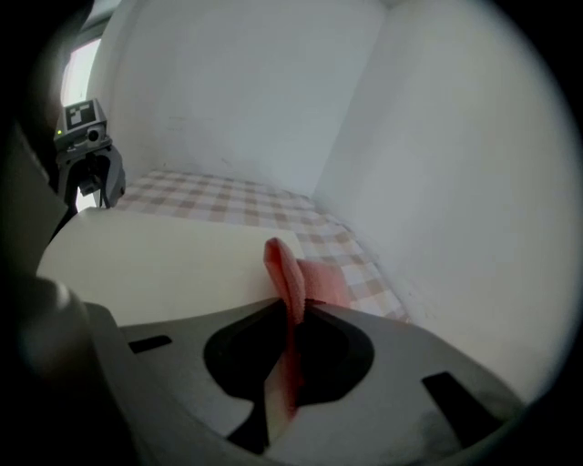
pixel 373,299 rearward offset from pixel 229,231 = 2.2 in
farther from lens, pixel 297,248 or pixel 223,175 = Pixel 223,175
pixel 321,218 depth (from camera) = 17.0 in
closer to viewer pixel 296,248 vs pixel 268,190 = Pixel 296,248
measured distance pixel 373,299 to pixel 229,231 = 11.1 in
